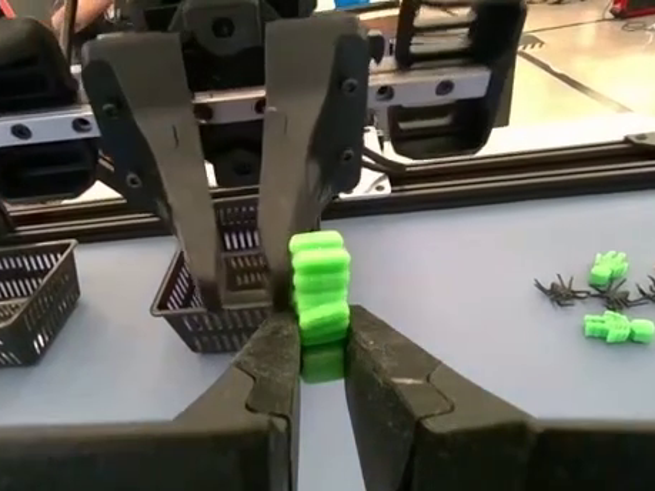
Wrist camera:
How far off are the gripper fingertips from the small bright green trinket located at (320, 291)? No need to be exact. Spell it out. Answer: Fifteen millimetres.
